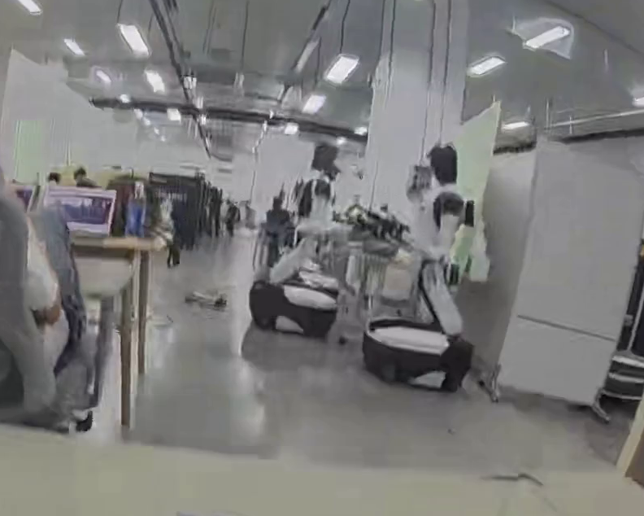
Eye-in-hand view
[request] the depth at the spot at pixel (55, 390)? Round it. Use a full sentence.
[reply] The z-distance from the camera to the spot at pixel (55, 390) is 0.9 metres.
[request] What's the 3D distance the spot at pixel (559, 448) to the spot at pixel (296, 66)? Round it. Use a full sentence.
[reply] The vector from the spot at pixel (559, 448) to the spot at pixel (296, 66) has a length of 6.5 metres.
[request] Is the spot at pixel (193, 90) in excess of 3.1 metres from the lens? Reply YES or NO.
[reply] YES
